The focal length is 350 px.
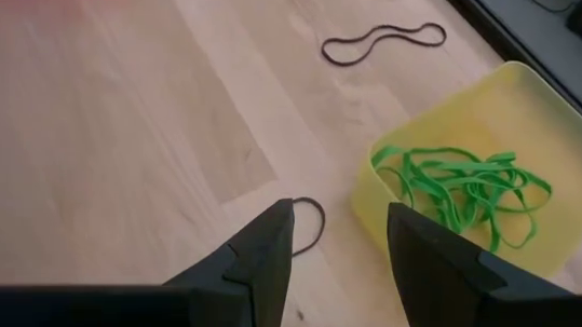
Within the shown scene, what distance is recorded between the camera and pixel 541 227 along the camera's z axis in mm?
281

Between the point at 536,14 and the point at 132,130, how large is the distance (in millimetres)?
2437

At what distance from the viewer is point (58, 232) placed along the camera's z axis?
0.230 meters

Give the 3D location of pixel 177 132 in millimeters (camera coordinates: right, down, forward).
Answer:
(-87, -24, 275)

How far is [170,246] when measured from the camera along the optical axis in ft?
0.776

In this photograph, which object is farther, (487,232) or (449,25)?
(449,25)

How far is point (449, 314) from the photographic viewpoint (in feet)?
0.225

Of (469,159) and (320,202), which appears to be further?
(469,159)

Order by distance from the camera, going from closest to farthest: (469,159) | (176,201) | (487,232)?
(176,201)
(487,232)
(469,159)

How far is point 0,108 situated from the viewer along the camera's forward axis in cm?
26.2

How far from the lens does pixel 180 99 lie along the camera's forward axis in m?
0.289

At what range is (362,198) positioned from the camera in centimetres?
24.4

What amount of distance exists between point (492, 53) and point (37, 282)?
0.456m

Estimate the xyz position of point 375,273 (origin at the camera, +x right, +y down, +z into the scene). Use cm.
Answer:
(6.0, 7.8, 24.7)

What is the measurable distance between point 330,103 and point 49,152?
8.57 inches

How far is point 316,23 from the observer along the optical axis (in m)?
0.355

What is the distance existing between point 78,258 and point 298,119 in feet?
0.603

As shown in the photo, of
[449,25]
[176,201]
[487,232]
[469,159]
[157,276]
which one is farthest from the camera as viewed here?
[449,25]

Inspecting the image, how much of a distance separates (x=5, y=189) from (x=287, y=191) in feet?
0.608

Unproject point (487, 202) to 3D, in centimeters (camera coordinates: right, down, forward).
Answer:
(15.6, 3.1, 26.9)

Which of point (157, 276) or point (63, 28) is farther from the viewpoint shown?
point (63, 28)

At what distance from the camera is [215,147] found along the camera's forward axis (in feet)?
0.900

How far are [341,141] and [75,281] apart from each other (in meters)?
0.209
